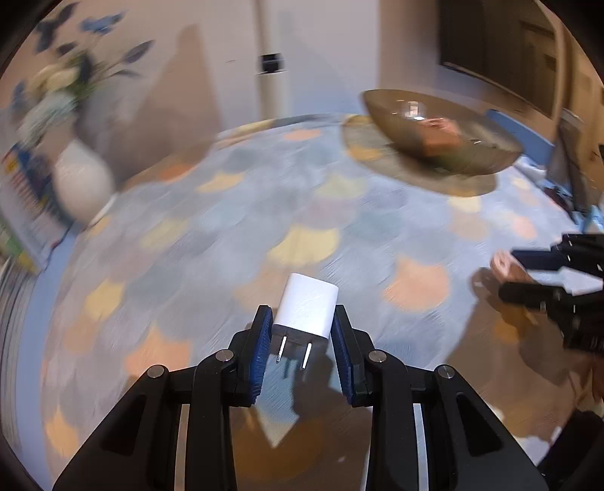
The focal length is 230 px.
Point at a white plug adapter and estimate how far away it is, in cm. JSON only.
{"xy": [307, 306], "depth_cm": 10.3}
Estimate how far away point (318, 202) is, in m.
0.219
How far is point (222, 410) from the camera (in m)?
0.051
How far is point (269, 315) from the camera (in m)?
0.108
